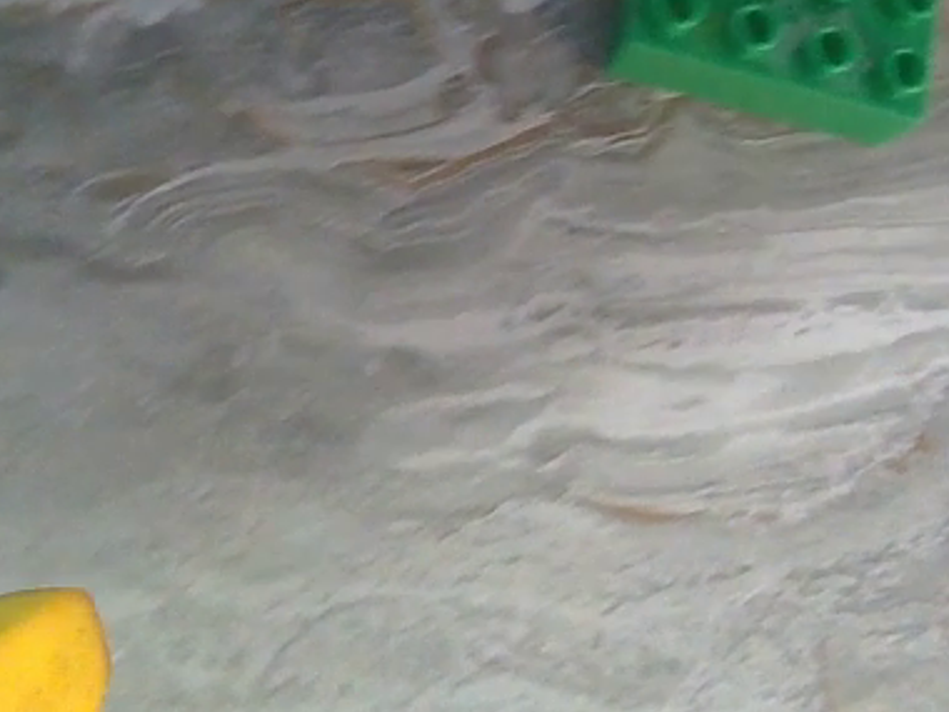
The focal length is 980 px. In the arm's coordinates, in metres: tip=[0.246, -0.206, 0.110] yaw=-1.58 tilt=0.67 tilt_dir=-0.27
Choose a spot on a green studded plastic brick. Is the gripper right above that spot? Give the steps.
Green studded plastic brick: pixel (777, 18)
Spot straight below the gripper: (459, 558)
Error right in the image ≈ 0.056 m
Error up in the image ≈ 0.102 m
Image right, in the arm's axes = (cos(yaw), sin(yaw)) = (cos(-1.58), sin(-1.58)) = (-0.009, -1.000)
Image up, in the arm's axes = (-sin(yaw), cos(yaw)) = (1.000, -0.009)
Move = error right × image right + error up × image up = 0.056 × (-0.009, -1.000) + 0.102 × (1.000, -0.009) = (0.101, -0.057) m
Target = tip + move = (0.246, -0.206) + (0.101, -0.057) = (0.347, -0.263) m
Distance to move = √(0.101² + (-0.057)²) = 0.116 m
Lined up (within 0.02 m)? 0.116 ≥ 0.02, so no
